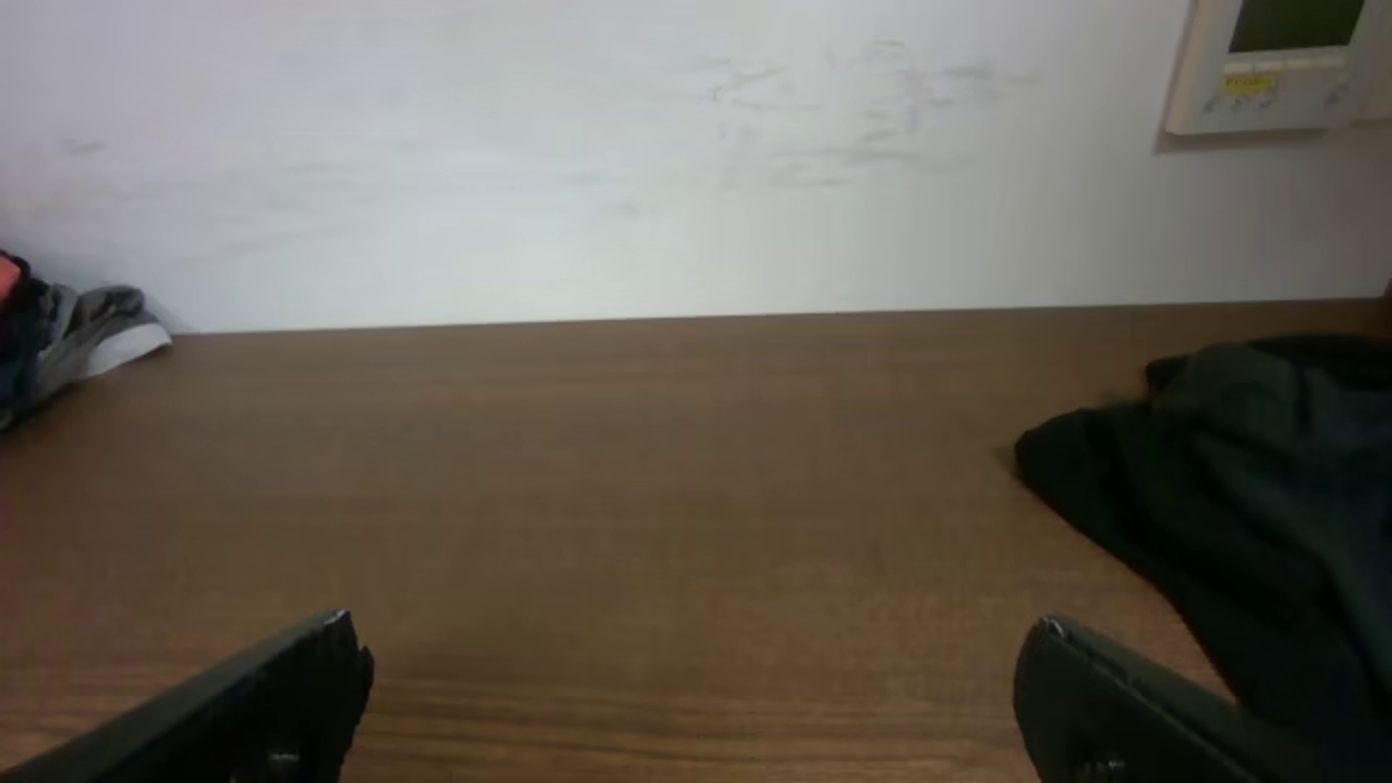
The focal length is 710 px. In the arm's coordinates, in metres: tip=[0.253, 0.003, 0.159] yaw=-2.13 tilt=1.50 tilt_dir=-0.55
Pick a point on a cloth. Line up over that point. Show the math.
Cloth: pixel (1221, 479)
Going straight down, the gripper lands: below the picture
Gap right in the picture ≈ 0.263 m
Gap up in the picture ≈ 0.230 m
Picture right, in the arm's axes = (cos(yaw), sin(yaw)) = (cos(-2.13), sin(-2.13)) = (-0.531, -0.848)
Picture up, in the arm's axes = (-sin(yaw), cos(yaw)) = (0.848, -0.531)
Move = gap right * picture right + gap up * picture up = 0.263 * (-0.531, -0.848) + 0.230 * (0.848, -0.531) = (0.055, -0.345) m
New position = tip + move = (0.253, 0.003) + (0.055, -0.345) = (0.308, -0.342) m
Length of the move = sqrt(0.055^2 + (-0.345)^2) = 0.349 m
Lined up already (within 0.02 m)? 0.349 >= 0.02, so no
